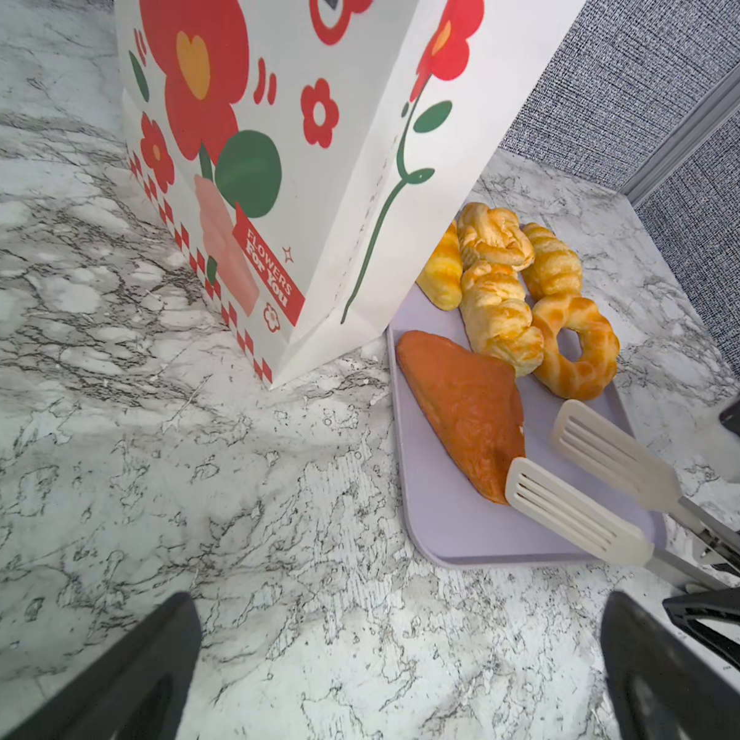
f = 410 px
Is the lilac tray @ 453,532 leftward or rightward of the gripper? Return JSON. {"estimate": "right"}
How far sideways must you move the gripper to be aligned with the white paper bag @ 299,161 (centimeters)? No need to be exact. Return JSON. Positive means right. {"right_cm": -4}
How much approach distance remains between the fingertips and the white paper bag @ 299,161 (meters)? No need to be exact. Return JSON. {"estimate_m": 0.13}
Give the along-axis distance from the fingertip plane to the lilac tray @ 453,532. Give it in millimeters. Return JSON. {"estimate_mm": 155}
